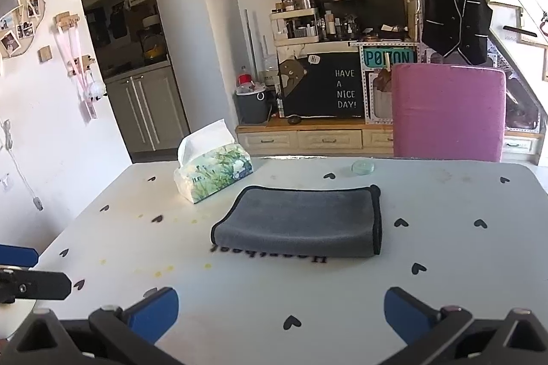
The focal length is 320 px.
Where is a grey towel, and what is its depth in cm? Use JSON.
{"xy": [335, 224], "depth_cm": 55.4}
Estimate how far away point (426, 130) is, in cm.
175.1
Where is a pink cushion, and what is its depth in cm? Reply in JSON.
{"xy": [449, 110], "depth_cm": 165.6}
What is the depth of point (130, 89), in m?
2.432
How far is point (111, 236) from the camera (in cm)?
65.0
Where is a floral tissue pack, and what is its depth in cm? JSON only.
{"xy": [211, 160], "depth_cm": 71.1}
